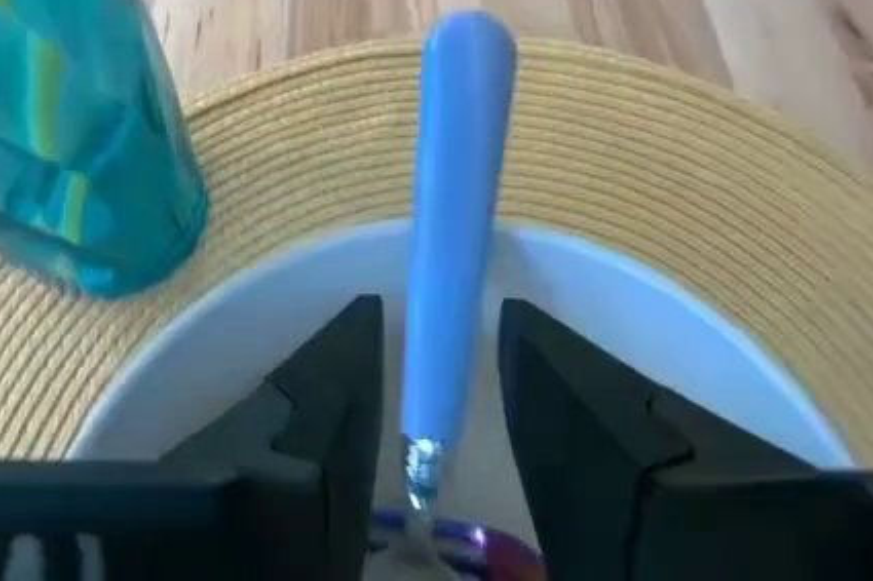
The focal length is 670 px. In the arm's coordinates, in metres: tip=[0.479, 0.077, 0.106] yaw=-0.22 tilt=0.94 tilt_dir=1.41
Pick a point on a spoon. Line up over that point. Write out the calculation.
Spoon: at (463, 150)
Spot straight below the gripper: (455, 378)
Offset right in the picture: about 0.003 m
Offset up in the picture: about 0.037 m
Picture right, in the arm's axes = (cos(yaw), sin(yaw)) = (cos(-0.22), sin(-0.22)) = (0.976, -0.218)
Picture up, in the arm's axes = (-sin(yaw), cos(yaw)) = (0.218, 0.976)
Move = offset right * picture right + offset up * picture up = 0.003 * (0.976, -0.218) + 0.037 * (0.218, 0.976) = (0.011, 0.035) m
Target = tip + move = (0.479, 0.077) + (0.011, 0.035) = (0.490, 0.112) m
Distance to move = sqrt(0.011^2 + 0.035^2) = 0.037 m
Lined up before moving (within 0.02 m)? 0.037 >= 0.02, so no
